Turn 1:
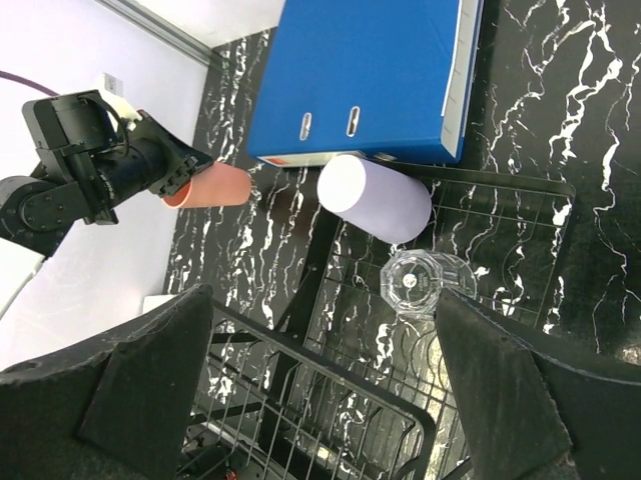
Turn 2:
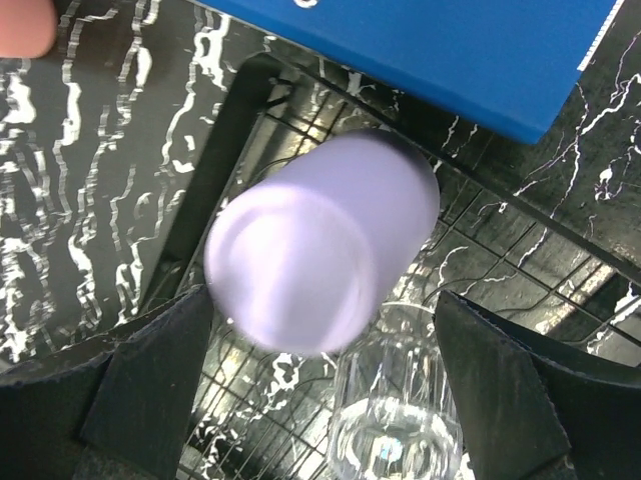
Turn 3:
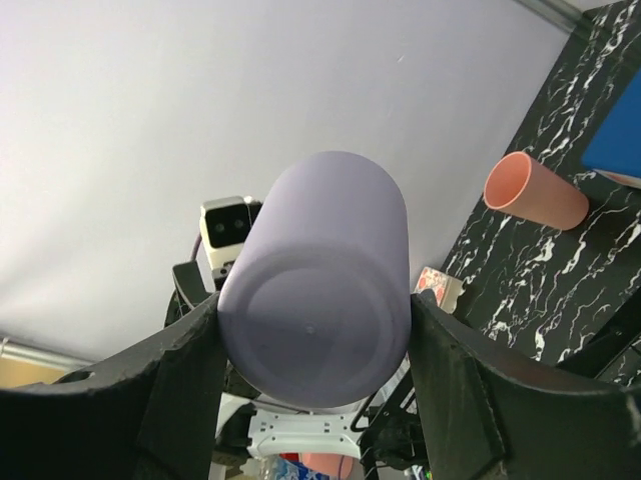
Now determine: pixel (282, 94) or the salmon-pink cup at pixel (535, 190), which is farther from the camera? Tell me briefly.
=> Pixel (282, 94) is more distant.
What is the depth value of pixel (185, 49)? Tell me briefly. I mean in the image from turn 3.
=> Roughly 67.9cm from the viewpoint.
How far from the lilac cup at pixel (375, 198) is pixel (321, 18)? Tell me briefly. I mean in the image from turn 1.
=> Around 34.6cm, point to point.
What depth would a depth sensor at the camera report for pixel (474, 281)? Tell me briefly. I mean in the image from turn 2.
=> 26.6cm, roughly.
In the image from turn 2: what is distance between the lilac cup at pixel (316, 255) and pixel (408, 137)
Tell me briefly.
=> My estimate is 15.9cm.
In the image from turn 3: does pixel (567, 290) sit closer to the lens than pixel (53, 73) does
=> Yes.
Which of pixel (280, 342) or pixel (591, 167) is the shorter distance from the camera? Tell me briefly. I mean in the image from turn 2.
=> The nearer one is pixel (280, 342).
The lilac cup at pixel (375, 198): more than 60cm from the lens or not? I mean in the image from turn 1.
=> No.
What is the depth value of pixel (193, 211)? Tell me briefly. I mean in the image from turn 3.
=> 78.5cm, roughly.
